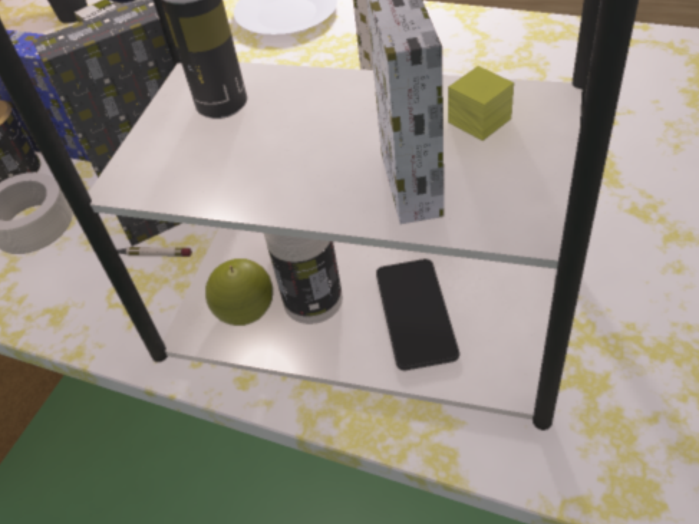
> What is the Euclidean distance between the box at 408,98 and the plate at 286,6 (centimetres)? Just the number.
89.7
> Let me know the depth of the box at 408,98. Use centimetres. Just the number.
49.5
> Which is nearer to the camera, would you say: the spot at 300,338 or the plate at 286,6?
spot at 300,338
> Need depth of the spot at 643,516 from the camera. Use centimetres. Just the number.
66.7
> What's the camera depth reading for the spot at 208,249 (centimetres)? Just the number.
92.0
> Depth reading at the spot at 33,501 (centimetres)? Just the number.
168.9
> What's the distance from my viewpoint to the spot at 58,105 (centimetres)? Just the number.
99.5
